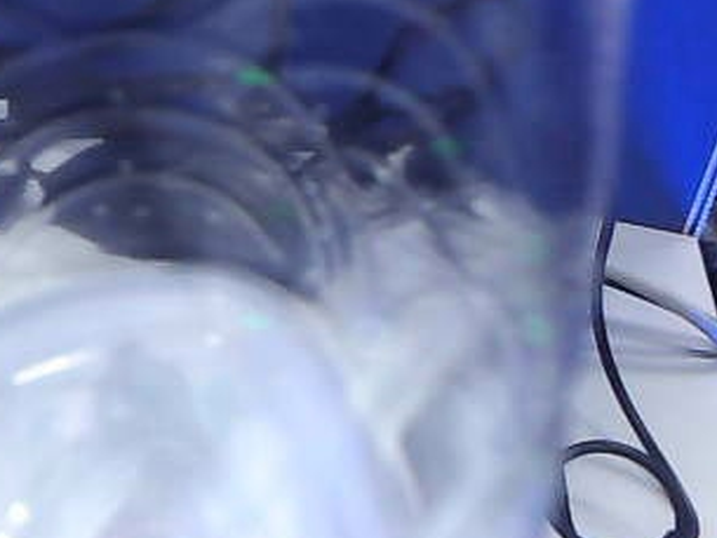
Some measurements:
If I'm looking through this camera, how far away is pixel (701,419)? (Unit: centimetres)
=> roughly 33.2 centimetres
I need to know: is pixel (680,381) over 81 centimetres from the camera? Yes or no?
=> no
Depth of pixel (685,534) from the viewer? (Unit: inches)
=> roughly 10.8 inches
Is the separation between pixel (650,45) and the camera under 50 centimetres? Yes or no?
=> yes
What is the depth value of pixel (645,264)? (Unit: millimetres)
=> roughly 411 millimetres
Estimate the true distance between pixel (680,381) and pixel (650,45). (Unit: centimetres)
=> roughly 12.9 centimetres
